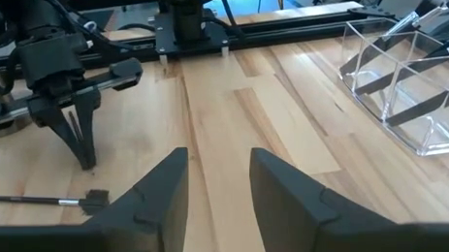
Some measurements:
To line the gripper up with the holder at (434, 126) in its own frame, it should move 0.254 meters to the right and 0.083 meters down.
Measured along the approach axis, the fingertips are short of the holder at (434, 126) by 0.216 meters.
